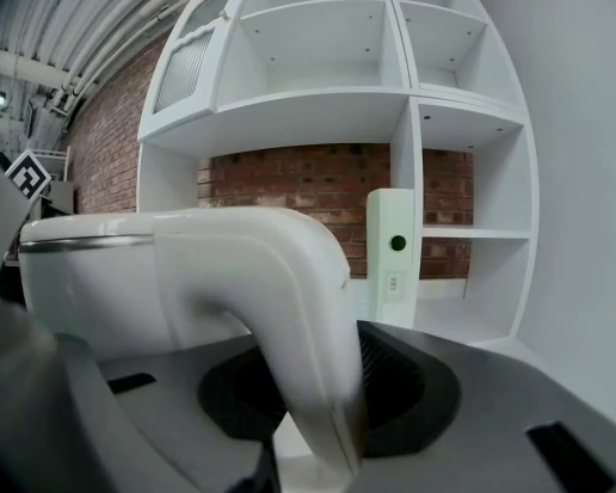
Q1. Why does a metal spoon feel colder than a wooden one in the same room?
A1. Metal conducts heat away from your hand faster than wood does.

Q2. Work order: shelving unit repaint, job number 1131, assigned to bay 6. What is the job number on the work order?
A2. The job number is 1131.

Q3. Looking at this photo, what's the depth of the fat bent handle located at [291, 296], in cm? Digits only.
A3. 5.9

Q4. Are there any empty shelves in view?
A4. Yes, several white ones.

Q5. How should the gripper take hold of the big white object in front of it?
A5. Grip it firmly around its bent, rounded arm.

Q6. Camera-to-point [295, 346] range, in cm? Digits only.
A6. 6.0

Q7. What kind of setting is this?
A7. It is an indoor space with brick walls, a white shelving unit and exposed pipes overhead.

